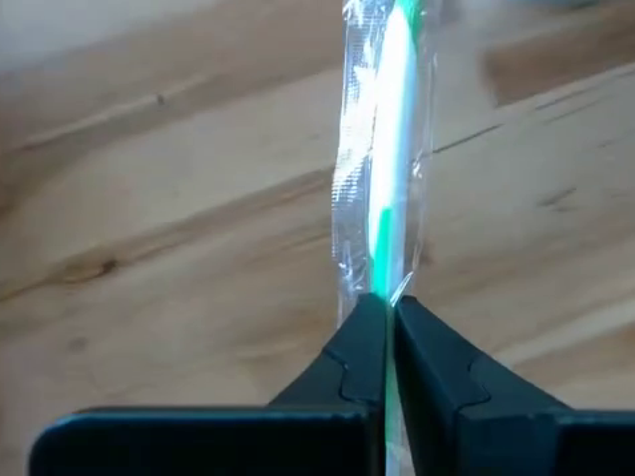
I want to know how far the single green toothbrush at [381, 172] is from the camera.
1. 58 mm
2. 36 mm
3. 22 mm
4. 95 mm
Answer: 4
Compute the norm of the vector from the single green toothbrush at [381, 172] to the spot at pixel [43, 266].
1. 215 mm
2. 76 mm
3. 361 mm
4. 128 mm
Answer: 4
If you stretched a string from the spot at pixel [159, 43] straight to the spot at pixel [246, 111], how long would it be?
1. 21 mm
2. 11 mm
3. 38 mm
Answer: 3
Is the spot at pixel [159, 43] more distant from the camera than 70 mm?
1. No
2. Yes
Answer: 2
